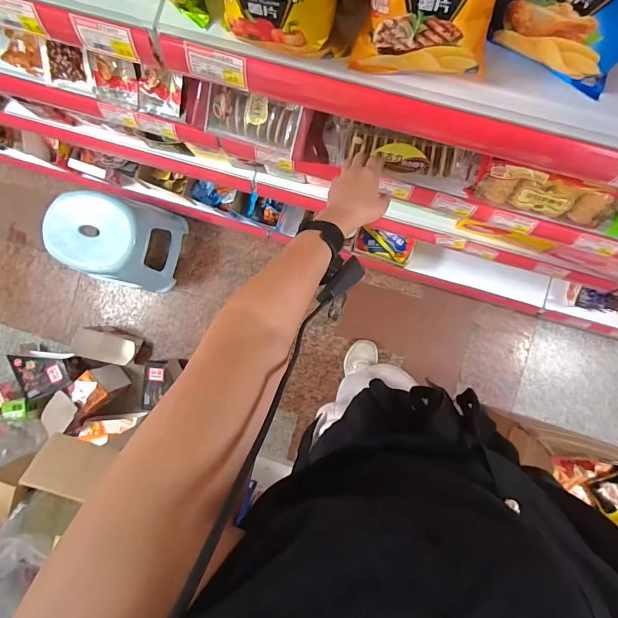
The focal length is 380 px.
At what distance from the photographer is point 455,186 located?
2.059 feet

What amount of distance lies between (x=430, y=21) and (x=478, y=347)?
111.3 centimetres

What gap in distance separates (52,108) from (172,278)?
1.870ft

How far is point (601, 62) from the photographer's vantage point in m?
0.347

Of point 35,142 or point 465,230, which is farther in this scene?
point 35,142

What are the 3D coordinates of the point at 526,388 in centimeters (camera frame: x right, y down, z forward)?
(71.5, 26.0, 124.1)

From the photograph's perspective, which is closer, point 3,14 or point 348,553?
point 348,553

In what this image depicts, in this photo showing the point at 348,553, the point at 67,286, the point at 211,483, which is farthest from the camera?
the point at 67,286

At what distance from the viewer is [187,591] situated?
0.494ft

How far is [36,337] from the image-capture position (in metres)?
1.374

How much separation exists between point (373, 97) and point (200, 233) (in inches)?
38.33

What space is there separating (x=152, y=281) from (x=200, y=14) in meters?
0.940

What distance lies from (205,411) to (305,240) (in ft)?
0.783

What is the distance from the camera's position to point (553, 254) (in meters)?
0.822

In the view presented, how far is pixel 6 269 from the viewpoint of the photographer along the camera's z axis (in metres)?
1.435

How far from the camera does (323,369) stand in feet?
4.240

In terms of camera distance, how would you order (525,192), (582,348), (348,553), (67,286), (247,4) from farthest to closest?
(67,286) → (582,348) → (525,192) → (247,4) → (348,553)

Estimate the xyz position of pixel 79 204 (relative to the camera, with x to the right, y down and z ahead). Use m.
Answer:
(-0.642, -0.296, 1.081)

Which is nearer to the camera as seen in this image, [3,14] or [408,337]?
[3,14]

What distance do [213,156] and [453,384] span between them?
1.014 m

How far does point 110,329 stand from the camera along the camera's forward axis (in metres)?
1.322

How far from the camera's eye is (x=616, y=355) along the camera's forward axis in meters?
1.223

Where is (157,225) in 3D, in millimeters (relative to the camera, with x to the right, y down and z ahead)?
(-466, -260, 1190)
